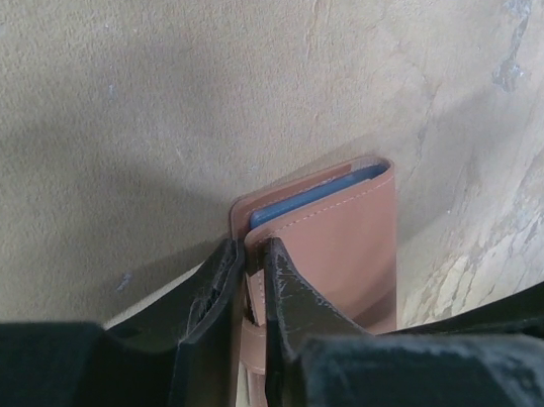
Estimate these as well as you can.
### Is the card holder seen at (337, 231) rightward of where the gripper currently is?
Yes

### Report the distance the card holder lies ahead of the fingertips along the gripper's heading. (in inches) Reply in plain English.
0.6 inches ahead.

